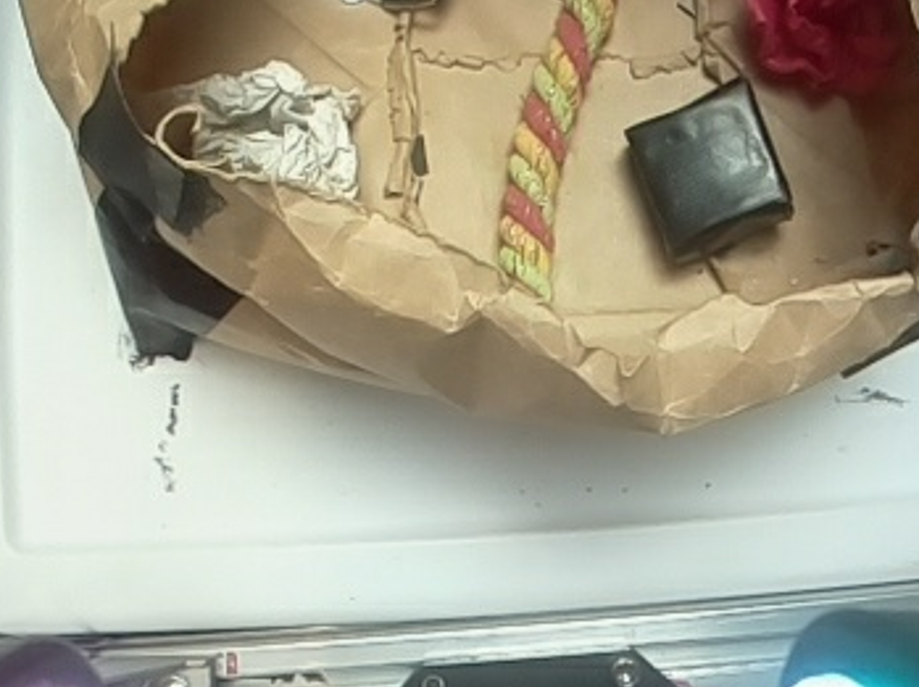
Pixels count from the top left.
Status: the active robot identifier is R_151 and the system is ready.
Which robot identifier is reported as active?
The active robot identifier is R_151.
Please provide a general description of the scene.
An open brown container with crumpled edges rests on a white surface and holds several assorted items. Among them are a crumpled white item, a long twisted item in red, yellow and green, a dark block-shaped object and a bright red ruffled item. Parts of mechanical equipment are visible along the bottom edge of the view.
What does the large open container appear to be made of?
Brown paper
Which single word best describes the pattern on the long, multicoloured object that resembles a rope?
Twisted
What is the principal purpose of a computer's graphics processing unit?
Rendering images and graphics
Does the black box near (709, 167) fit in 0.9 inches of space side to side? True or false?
false
